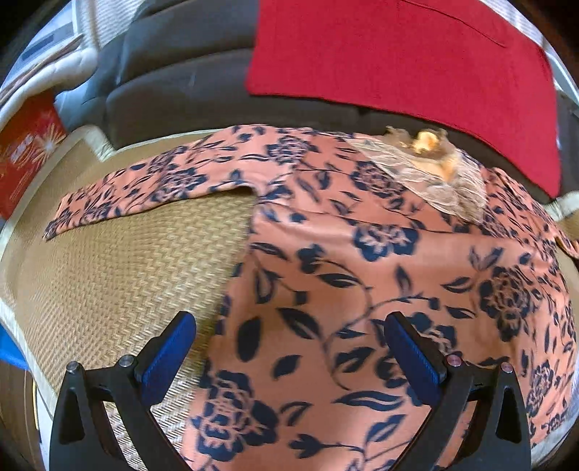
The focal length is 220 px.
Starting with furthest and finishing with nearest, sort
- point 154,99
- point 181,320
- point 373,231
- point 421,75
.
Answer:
point 154,99 > point 421,75 > point 373,231 > point 181,320

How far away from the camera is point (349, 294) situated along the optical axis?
0.513ft

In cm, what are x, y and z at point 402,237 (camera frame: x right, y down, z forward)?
(9.7, -0.7, 17.5)

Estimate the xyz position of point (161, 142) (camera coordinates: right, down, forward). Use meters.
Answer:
(-0.237, -0.195, 0.341)

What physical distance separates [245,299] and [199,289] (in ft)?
0.131

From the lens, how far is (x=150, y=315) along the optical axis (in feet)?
0.492

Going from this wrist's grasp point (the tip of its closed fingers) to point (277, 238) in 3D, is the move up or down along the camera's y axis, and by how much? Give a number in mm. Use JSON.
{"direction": "up", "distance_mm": 41}

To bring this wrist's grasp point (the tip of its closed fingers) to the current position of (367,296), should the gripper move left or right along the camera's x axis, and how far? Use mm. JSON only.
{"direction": "right", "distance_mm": 58}

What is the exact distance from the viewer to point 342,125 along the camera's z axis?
14.96 inches

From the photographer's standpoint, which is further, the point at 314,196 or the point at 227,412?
the point at 314,196

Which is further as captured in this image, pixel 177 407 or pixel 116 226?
pixel 116 226

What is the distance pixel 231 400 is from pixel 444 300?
0.565 feet

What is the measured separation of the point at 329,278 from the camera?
0.538 ft

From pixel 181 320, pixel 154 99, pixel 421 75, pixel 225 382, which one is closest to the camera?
pixel 181 320

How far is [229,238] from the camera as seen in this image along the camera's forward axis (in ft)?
0.627

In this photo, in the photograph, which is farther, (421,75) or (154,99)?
(154,99)

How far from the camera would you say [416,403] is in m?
0.106

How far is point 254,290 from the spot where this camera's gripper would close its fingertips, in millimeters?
39

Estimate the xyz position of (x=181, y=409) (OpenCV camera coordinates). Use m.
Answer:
(-0.072, 0.110, 0.109)

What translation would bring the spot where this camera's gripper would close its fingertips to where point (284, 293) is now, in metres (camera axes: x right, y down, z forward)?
(-0.003, -0.001, 0.028)

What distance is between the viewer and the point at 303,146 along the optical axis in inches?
10.89

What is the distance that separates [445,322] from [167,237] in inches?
9.91

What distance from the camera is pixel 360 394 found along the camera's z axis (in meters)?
0.116

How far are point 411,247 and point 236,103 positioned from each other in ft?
1.320

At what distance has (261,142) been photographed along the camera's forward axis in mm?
274

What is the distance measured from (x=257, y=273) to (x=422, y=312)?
0.130 metres

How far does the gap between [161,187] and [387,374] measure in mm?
292
